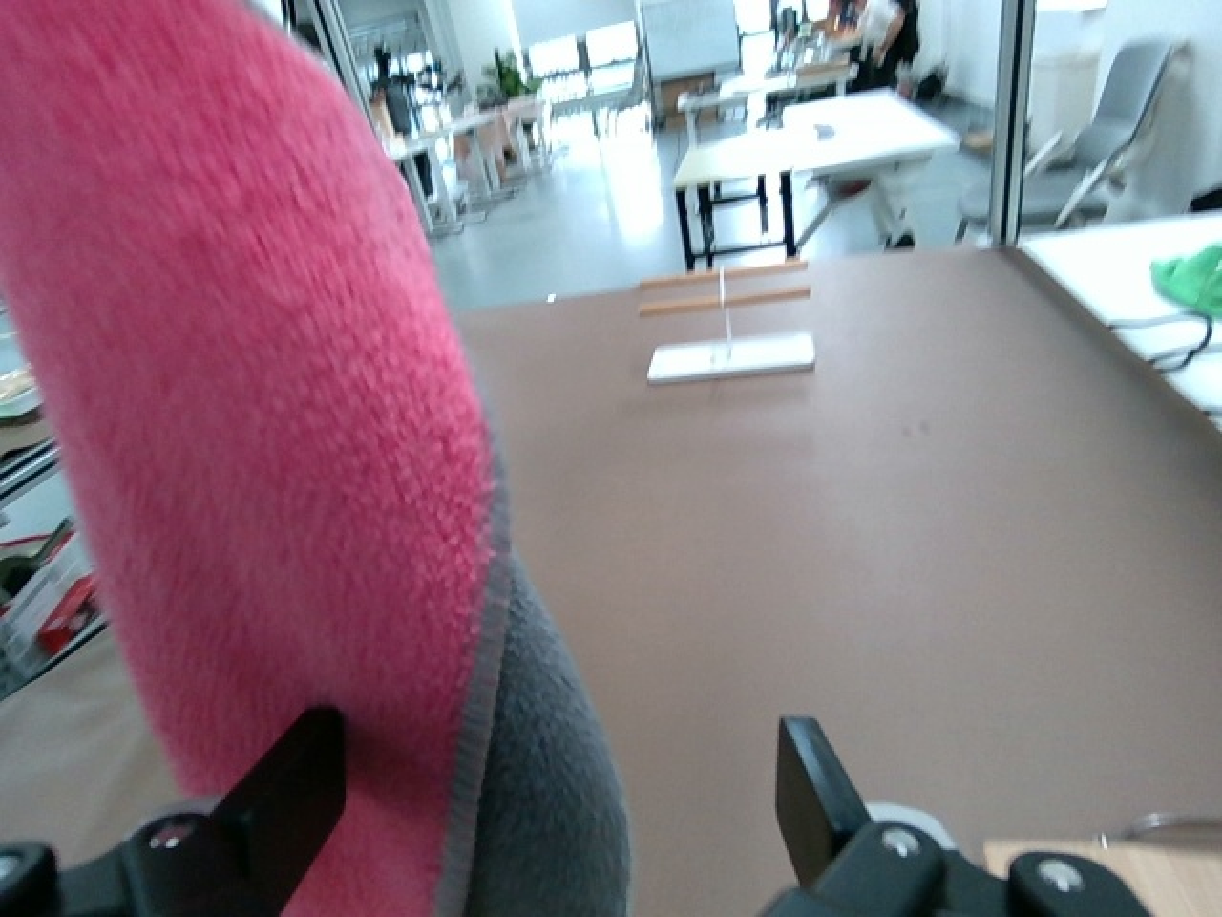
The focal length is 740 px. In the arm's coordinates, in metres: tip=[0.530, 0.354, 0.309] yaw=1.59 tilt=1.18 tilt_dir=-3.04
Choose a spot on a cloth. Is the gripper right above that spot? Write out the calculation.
Cloth: pixel (251, 421)
Spot straight below the gripper: (566, 730)
Error right in the image: about -0.038 m
Error up in the image: about 0.003 m
Image right, in the arm's axes = (cos(yaw), sin(yaw)) = (cos(1.59), sin(1.59)) = (-0.019, 1.000)
Image up, in the arm's axes = (-sin(yaw), cos(yaw)) = (-1.000, -0.019)
Move = error right * image right + error up * image up = -0.038 * (-0.019, 1.000) + 0.003 * (-1.000, -0.019) = (-0.002, -0.038) m
Target = tip + move = (0.530, 0.354) + (-0.002, -0.038) = (0.528, 0.316) m
Distance to move = sqrt((-0.002)^2 + (-0.038)^2) = 0.038 m
Lined up (within 0.02 m)? 0.038 >= 0.02, so no
